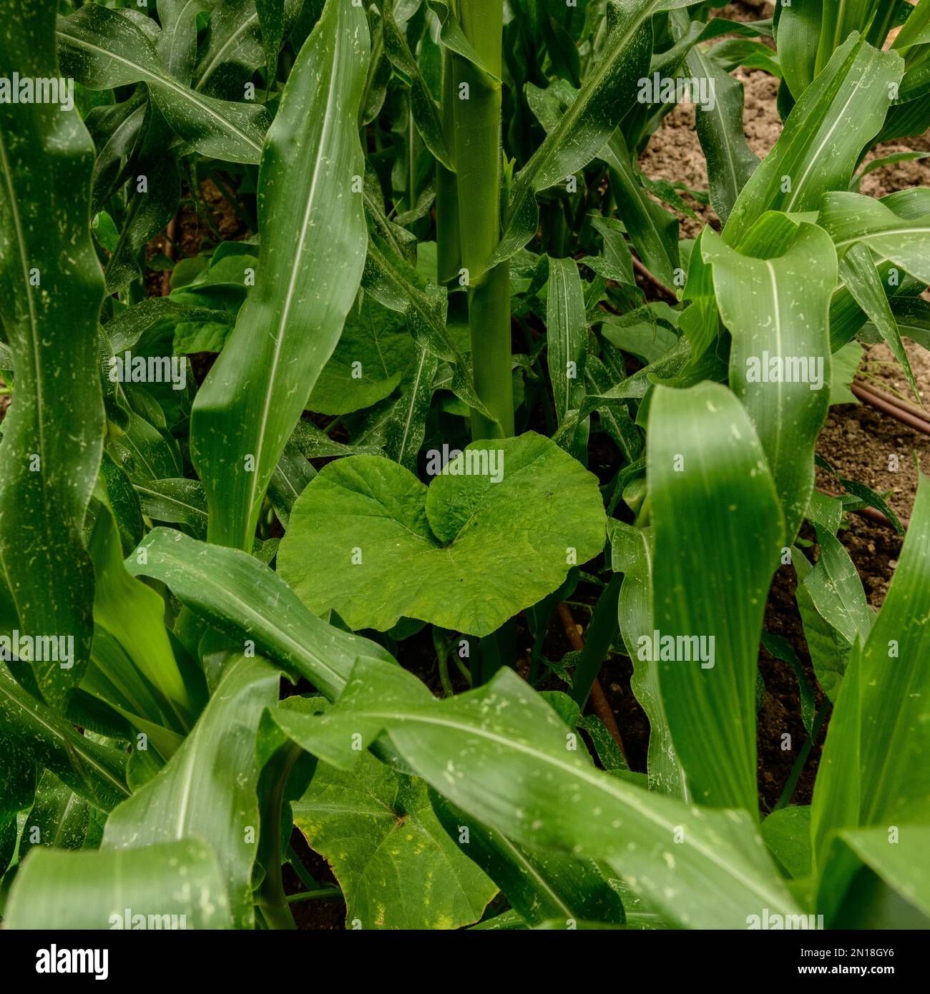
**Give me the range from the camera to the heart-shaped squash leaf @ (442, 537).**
It's roughly 93.6 cm from the lens.

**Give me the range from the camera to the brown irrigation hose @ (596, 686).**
It's roughly 109.6 cm from the lens.

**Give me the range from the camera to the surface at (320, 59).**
It's roughly 75.4 cm from the lens.

